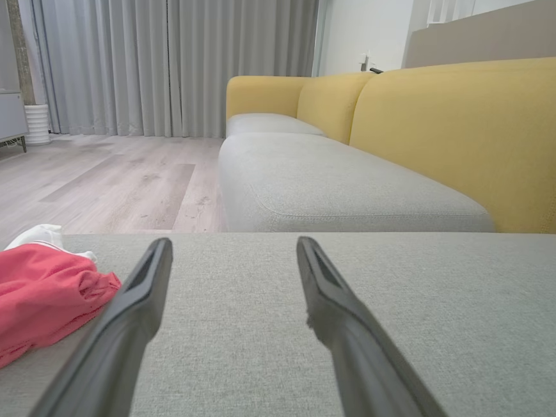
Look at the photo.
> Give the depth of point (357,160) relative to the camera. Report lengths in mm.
1054mm
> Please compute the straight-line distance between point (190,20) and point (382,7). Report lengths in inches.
80.0in
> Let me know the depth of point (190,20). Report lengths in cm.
317.9cm
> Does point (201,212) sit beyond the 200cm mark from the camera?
No
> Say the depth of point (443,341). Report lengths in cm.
26.3cm
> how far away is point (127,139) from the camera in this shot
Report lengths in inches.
123.3in
